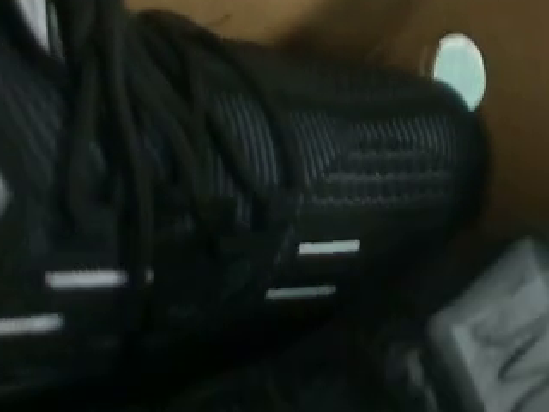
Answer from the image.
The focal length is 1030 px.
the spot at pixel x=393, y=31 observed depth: 32 cm
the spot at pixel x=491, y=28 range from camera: 29 cm
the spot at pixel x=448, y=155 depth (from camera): 26 cm
